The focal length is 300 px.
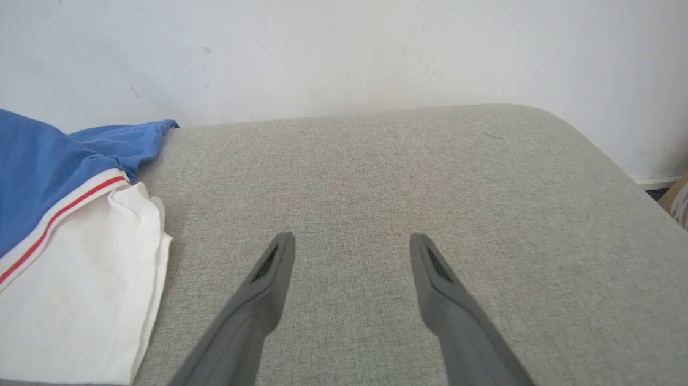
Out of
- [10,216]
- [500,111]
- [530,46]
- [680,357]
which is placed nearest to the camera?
[680,357]

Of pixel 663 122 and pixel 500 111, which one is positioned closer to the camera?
pixel 500 111

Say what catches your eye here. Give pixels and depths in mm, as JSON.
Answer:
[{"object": "sleeve", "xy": [73, 302], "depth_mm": 174}, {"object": "pale wall", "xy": [355, 45], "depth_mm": 411}]

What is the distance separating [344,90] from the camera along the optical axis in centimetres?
45.5

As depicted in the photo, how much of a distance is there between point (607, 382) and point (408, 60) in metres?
0.404

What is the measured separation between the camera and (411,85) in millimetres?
454

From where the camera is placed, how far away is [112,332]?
0.529 feet

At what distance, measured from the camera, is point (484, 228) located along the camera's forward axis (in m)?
0.213

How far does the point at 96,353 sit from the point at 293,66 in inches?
15.03

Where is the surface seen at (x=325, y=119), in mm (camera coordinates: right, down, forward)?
(-22, -84, 350)

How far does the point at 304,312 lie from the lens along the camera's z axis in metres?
0.169

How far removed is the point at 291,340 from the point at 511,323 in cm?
12.2

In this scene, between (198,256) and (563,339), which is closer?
(563,339)

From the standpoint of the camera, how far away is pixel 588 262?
0.192m

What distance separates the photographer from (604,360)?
147 millimetres

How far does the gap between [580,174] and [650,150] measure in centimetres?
48.4

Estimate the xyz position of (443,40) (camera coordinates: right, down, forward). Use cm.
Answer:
(13.5, -20.7, 41.0)

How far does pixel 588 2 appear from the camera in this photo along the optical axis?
377mm
